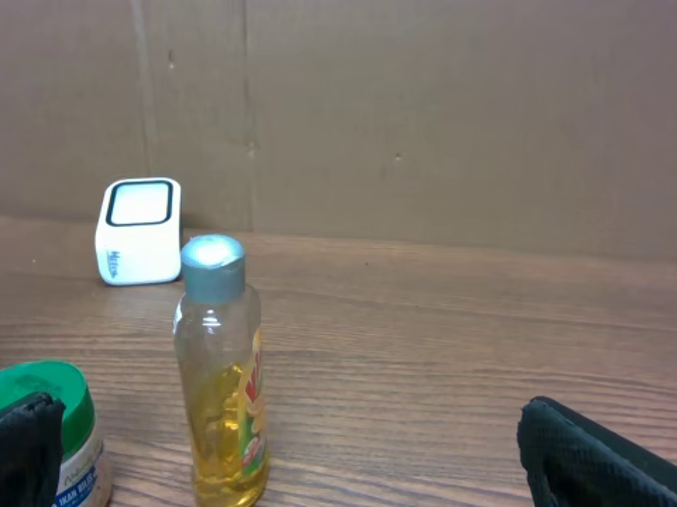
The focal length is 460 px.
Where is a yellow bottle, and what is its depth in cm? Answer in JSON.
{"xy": [219, 311], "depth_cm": 22.5}
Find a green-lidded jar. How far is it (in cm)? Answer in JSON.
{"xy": [54, 378], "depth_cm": 25.3}
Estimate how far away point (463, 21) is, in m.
0.509
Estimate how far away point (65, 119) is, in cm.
63.8
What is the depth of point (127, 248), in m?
0.495
